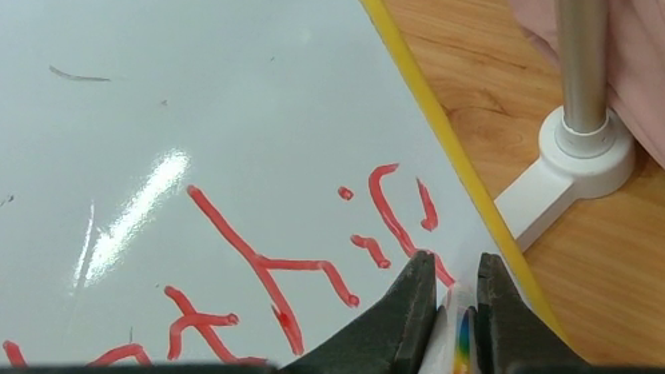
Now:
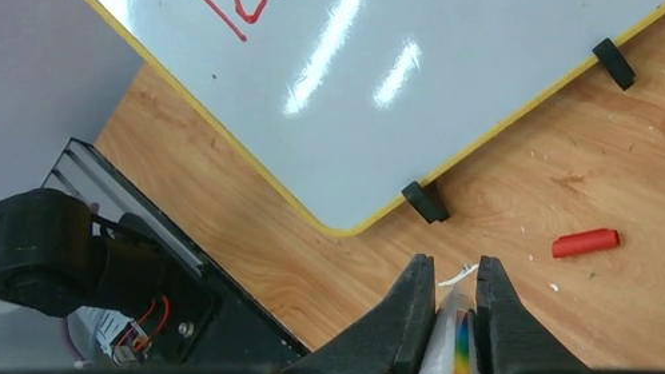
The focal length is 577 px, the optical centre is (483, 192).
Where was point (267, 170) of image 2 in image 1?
out of view
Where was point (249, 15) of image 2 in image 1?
out of view
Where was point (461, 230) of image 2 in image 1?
out of view
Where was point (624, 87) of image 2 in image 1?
out of view
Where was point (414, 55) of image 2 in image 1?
out of view
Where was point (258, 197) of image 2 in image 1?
out of view
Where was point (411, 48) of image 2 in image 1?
out of view
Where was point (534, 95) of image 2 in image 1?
out of view
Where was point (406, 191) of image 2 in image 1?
out of view
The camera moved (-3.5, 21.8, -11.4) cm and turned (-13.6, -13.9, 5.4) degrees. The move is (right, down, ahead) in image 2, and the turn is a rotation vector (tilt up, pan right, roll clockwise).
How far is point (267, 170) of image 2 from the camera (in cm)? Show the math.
In image 1: out of view, so can't triangulate
Depth by eye ≈ 39.7 cm
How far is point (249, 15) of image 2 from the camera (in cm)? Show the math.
In image 1: out of view, so can't triangulate
Depth by eye ≈ 35.3 cm
